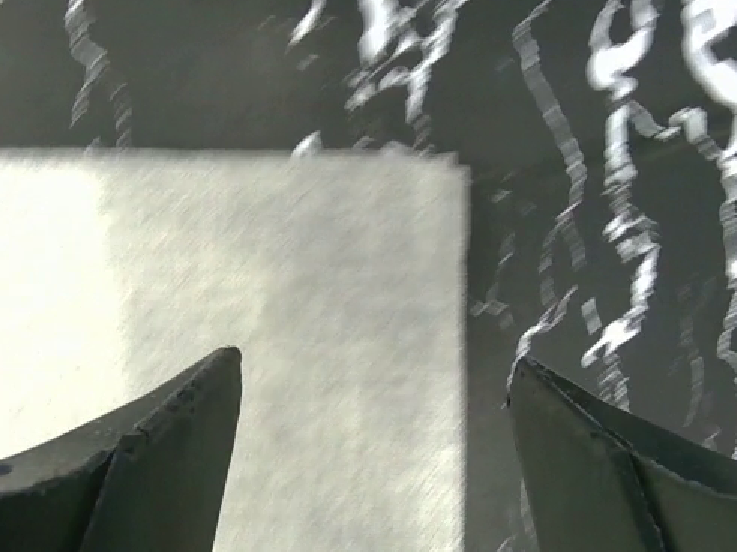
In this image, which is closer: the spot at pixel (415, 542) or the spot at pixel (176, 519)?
spot at pixel (176, 519)
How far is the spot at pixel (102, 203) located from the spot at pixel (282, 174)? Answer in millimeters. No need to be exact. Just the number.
58
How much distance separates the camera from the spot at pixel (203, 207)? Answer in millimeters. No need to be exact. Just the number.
192
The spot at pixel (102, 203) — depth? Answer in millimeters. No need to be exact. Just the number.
187
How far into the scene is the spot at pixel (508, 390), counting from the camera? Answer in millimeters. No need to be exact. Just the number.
211
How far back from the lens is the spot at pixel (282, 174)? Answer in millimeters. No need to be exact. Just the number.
196
